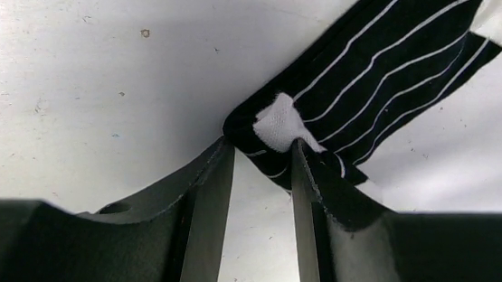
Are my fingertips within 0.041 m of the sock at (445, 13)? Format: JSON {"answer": false}
